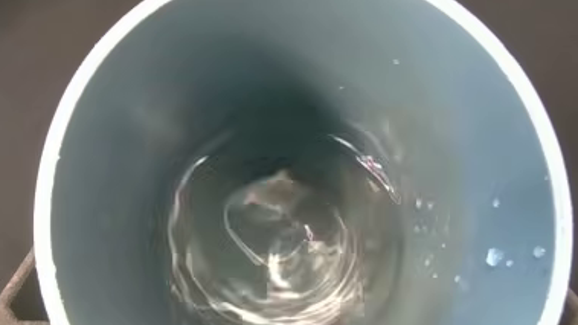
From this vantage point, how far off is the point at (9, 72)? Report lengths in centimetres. Approximately 24.6 cm.
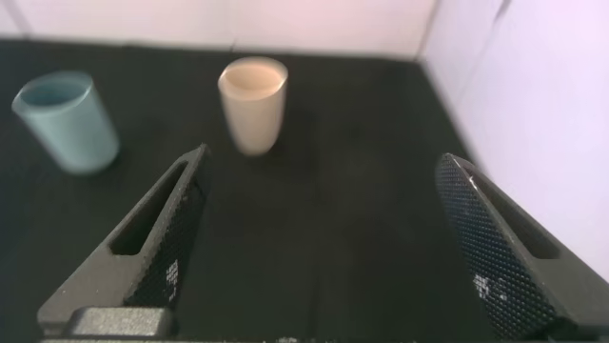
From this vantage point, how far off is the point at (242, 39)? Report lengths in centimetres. Approximately 62.5 cm.
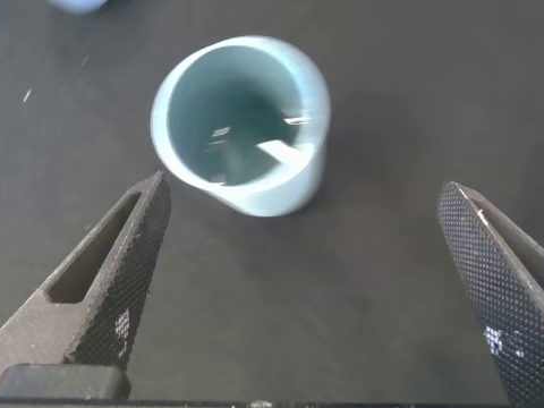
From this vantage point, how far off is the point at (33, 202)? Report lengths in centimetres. Approximately 28.3 cm.
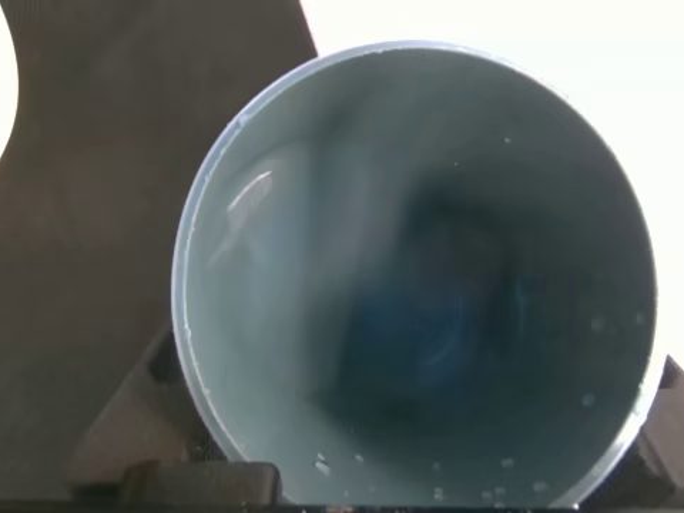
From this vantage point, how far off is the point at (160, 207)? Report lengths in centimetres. Approximately 28.1 cm.
